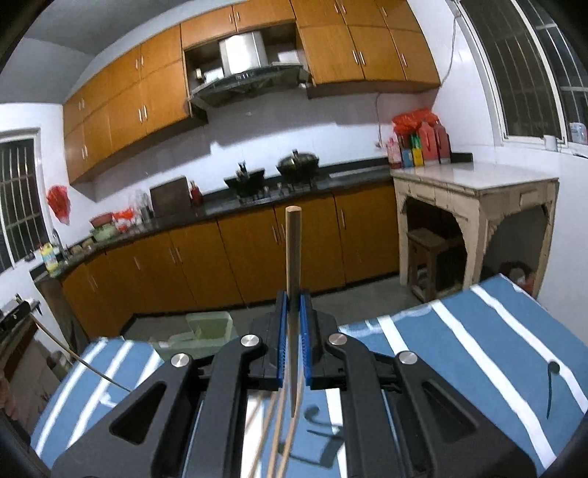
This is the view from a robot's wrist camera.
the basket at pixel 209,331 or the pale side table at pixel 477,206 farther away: the pale side table
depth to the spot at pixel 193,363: 6.4 cm
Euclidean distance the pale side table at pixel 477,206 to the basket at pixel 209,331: 84.7 cm
